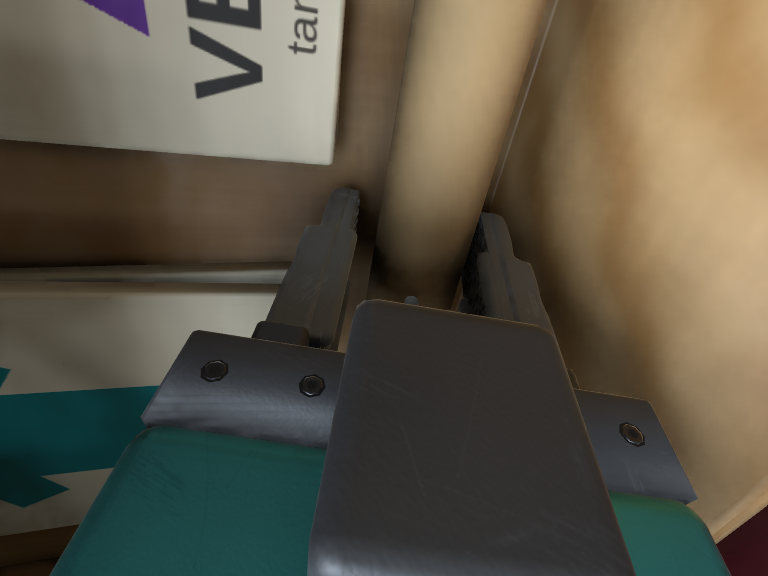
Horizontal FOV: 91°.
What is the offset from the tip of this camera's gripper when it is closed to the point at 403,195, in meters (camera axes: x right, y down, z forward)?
(-0.005, -0.007, -0.028)

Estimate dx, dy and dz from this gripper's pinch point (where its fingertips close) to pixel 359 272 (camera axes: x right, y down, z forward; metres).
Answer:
(-0.024, 0.017, 0.020)

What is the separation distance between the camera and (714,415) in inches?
3.37

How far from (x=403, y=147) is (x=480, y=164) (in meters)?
0.025

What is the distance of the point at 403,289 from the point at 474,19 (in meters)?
0.086

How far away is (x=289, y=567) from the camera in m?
0.048

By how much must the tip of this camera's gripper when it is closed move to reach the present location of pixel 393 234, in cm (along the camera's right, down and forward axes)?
(-0.9, 0.5, -1.9)

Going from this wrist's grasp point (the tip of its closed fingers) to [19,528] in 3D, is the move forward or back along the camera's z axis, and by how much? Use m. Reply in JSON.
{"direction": "forward", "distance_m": 0.034}

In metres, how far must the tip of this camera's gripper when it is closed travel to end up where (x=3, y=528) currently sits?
0.250

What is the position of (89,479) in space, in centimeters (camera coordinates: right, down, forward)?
(-14.3, 9.3, 18.3)

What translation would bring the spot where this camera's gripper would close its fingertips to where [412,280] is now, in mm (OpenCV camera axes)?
(-1, 21, -15)

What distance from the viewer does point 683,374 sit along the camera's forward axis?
0.092 m

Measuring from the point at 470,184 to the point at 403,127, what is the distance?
0.028 meters

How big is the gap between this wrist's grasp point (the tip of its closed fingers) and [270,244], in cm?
6.0

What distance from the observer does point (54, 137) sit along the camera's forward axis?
10.5 centimetres

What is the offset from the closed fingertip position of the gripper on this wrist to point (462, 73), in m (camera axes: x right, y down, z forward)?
(0.010, -0.036, -0.051)

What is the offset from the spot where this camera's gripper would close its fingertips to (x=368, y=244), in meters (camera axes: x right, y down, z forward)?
(-0.019, 0.005, 0.013)

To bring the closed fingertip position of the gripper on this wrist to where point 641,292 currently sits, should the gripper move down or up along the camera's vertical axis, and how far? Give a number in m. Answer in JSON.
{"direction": "down", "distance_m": 0.025}

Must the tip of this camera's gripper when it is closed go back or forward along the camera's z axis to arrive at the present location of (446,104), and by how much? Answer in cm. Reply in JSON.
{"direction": "back", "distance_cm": 4.6}

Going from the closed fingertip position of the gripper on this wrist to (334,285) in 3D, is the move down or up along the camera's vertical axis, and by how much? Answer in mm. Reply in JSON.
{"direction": "down", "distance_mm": 23}
